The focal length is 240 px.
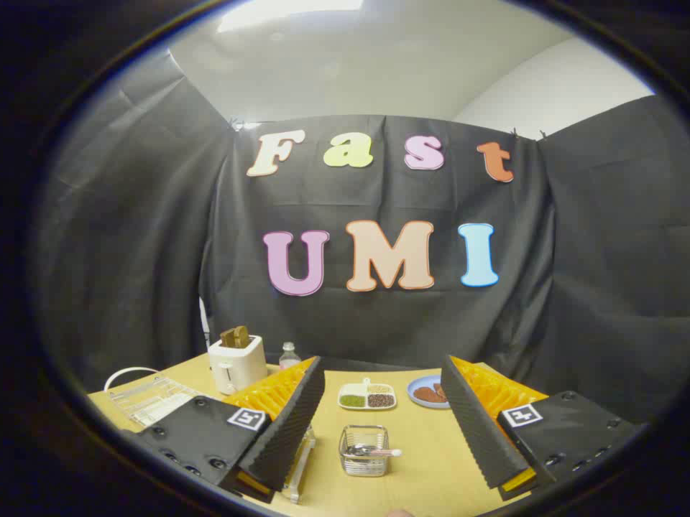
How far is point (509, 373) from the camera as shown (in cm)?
72.3

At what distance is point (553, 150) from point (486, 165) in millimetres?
532

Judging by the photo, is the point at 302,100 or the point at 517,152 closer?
the point at 517,152

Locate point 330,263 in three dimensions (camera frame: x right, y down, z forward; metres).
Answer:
(-0.060, 0.026, 0.995)

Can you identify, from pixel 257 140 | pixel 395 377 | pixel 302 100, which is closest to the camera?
pixel 395 377

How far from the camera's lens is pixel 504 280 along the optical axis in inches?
33.15

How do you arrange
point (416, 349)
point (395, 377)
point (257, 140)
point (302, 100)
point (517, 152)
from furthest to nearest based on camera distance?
1. point (302, 100)
2. point (257, 140)
3. point (517, 152)
4. point (416, 349)
5. point (395, 377)

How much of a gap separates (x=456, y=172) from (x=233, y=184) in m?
1.177

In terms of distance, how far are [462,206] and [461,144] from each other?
0.462 m

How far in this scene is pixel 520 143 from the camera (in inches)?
38.41

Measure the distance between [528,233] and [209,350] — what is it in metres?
1.340

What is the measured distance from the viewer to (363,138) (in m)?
1.123

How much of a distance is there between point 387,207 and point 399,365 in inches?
31.09

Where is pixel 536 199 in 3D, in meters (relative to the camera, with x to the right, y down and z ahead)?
(0.960, -0.374, 0.876)

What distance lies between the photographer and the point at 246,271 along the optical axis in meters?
1.054

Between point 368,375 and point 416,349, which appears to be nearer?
point 368,375

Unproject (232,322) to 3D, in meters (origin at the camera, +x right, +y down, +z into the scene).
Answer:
(-0.561, 0.344, 1.016)

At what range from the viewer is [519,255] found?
84.1cm

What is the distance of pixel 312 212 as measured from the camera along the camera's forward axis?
41.73 inches

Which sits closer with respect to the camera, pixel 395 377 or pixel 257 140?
pixel 395 377

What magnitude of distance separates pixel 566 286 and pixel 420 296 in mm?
731

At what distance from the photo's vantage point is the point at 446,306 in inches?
34.37

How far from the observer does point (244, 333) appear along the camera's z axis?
2.139 ft
